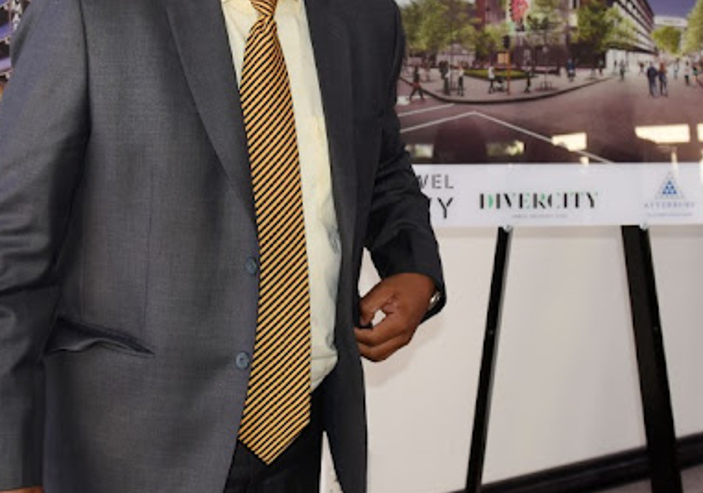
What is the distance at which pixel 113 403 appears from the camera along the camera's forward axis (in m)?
1.20

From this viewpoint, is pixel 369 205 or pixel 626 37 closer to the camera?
pixel 369 205

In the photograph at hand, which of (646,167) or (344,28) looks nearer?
(344,28)

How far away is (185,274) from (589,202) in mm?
1184

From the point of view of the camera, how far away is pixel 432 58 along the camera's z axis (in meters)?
2.12

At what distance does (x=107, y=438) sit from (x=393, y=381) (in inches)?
67.4

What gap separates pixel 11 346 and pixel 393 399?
1856 mm

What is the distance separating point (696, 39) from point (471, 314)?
1.10 meters

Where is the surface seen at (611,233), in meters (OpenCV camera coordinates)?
(0.84, -0.04, 3.12)

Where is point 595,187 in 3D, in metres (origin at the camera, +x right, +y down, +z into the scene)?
(0.53, -0.13, 2.11)

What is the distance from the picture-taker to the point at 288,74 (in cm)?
132

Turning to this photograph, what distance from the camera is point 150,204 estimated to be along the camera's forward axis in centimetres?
116

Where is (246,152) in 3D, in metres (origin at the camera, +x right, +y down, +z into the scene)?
(-0.13, -0.11, 1.18)

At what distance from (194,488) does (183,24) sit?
0.56 meters

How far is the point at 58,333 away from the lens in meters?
1.22

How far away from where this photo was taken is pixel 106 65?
44.4 inches

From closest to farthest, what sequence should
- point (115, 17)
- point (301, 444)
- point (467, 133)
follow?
point (115, 17) → point (301, 444) → point (467, 133)

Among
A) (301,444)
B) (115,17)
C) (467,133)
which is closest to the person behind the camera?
(115,17)

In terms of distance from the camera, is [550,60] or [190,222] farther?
[550,60]

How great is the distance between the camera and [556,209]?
2.11 m

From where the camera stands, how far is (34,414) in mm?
1156

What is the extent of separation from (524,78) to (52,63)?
1.26 metres

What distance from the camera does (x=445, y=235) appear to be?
113 inches
